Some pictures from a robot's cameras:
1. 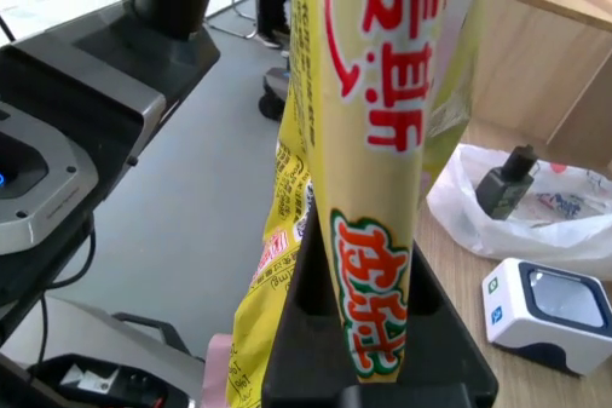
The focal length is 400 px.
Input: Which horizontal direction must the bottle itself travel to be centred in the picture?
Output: left
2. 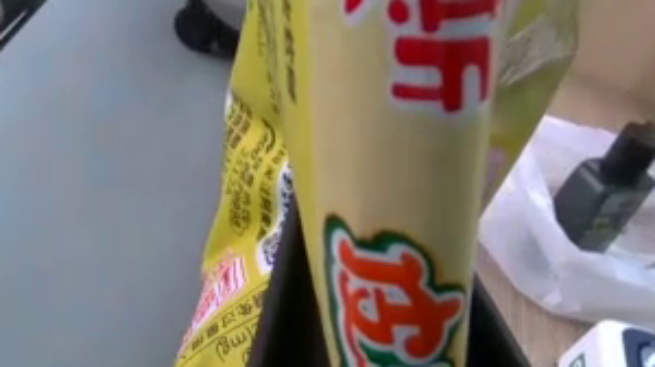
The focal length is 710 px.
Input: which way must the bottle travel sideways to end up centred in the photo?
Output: left
